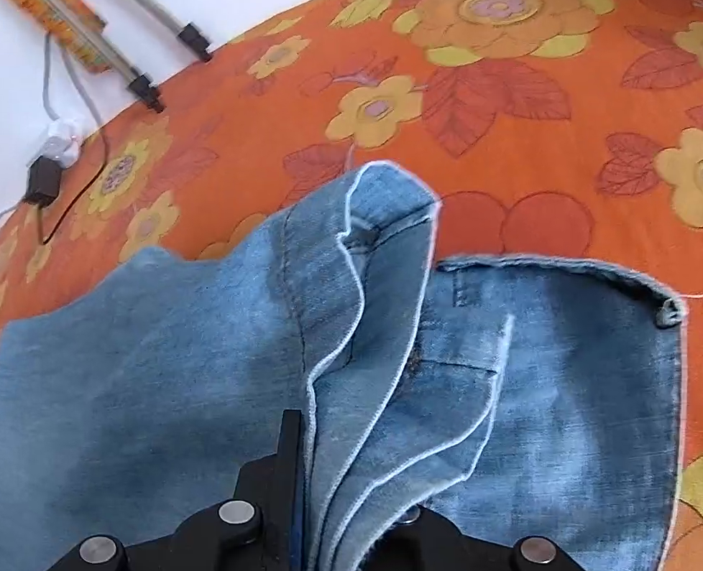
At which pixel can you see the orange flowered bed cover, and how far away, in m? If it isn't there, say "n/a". (558,96), 0.22 metres
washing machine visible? No.
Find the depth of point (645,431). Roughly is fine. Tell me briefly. I'd say 0.11 metres.
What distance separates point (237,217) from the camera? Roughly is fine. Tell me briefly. I'd say 0.28 metres.
